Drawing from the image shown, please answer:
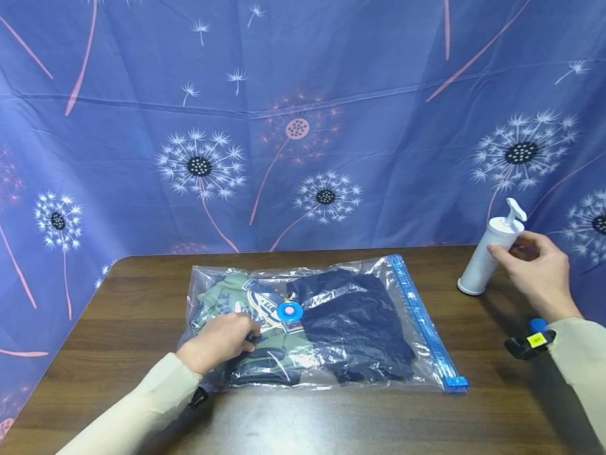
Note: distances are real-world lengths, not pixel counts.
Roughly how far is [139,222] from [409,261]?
0.670 meters

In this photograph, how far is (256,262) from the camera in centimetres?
74.0

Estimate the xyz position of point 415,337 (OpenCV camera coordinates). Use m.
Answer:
(0.202, 0.221, 0.572)

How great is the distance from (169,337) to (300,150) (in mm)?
488

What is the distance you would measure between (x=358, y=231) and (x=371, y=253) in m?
0.091

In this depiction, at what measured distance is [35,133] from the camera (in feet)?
1.546

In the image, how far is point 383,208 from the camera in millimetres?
705

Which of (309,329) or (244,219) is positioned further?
(244,219)

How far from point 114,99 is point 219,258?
0.456 metres

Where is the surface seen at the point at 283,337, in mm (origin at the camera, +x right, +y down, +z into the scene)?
(-37, 228, 551)

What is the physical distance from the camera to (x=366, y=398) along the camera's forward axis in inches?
19.22

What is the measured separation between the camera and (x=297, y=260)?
75.9 centimetres

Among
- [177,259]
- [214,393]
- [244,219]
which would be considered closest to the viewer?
[214,393]

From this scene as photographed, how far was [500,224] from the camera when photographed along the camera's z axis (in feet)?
1.827

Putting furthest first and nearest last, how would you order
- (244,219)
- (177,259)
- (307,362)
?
1. (177,259)
2. (244,219)
3. (307,362)

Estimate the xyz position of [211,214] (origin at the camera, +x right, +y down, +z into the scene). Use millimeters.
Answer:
(-215, -34, 665)

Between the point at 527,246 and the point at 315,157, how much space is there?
404 millimetres

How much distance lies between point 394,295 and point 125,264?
0.675 m

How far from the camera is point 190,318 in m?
0.576

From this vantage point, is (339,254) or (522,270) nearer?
(522,270)

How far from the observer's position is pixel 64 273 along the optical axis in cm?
53.6

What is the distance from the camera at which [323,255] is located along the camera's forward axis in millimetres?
792

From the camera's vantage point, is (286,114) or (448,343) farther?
(448,343)
